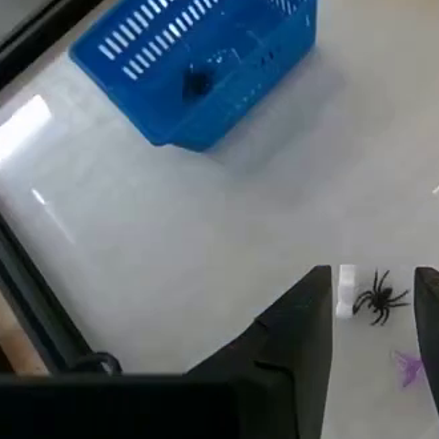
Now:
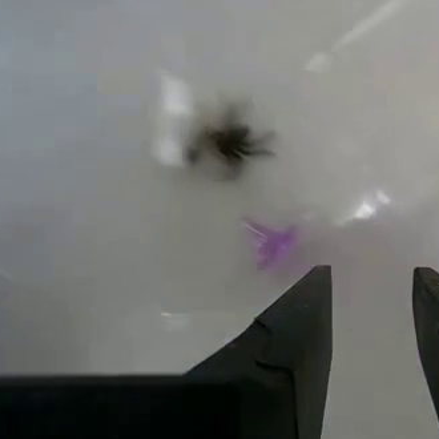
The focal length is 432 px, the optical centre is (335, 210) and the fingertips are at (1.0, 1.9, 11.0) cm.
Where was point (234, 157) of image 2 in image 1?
[383, 309]
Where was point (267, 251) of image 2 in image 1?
[409, 373]
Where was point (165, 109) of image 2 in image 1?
[340, 284]
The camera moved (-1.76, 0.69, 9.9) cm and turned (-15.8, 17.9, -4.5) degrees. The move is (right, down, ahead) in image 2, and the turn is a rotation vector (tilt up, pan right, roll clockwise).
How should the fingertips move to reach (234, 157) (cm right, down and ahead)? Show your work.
In image 1: (383, 309)
Lens distortion: small
Without the rotation = (383, 309) rotated by (15.8, -17.9, 4.5) degrees = (243, 186)
Parallax in y = 186 - 157 = 29 px
Pixels from centre = 186 - 210 = -24 px
Depth = (focal length * move down - pixels from centre * move ahead) / parallax = (432 * 0.69 - (-24) * 9.9) / 29 = (298.08 - (-237.6)) / 29 = 535.68 / 29 = 18.5 cm
Right of the camera = (x - centre x) * depth / focal length = (234 - 335) * 18.5 / 432 = -4.3 cm
Down from the camera = (y - centre y) * depth / focal length = (157 - 210) * 18.5 / 432 = -2.3 cm
Offset = (right, down, depth) - fingertips = (-4.3, -2.3, 18.5) - (1.0, 1.9, 11.0) = (-5.3, -4.2, 7.5) cm
Between the fingers? no
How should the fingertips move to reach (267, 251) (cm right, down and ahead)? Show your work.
In image 1: (409, 373)
Lens distortion: small
Without the rotation = (409, 373) rotated by (15.8, -17.9, 4.5) degrees = (264, 246)
Parallax in y = 246 - 251 = -5 px, too small to triangulate
Depth ≈ 18.6 cm
Right of the camera = (x - centre x) * depth / focal length = (267 - 335) * 18.6 / 432 = -2.9 cm
Down from the camera = (y - centre y) * depth / focal length = (251 - 210) * 18.6 / 432 = 1.8 cm
Offset = (right, down, depth) - fingertips = (-2.9, 1.8, 18.6) - (1.0, 1.9, 11.0) = (-3.9, -0.1, 7.6) cm
Between the fingers? no
